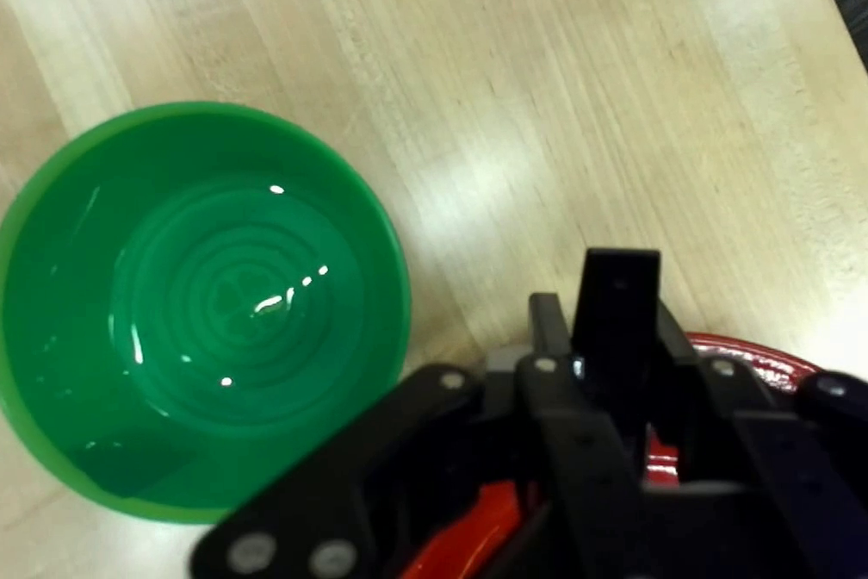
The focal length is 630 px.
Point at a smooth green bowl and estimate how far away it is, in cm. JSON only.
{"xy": [192, 303], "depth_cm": 22.5}
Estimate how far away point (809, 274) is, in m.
0.247
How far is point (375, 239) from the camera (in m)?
0.199
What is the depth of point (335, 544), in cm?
8.2
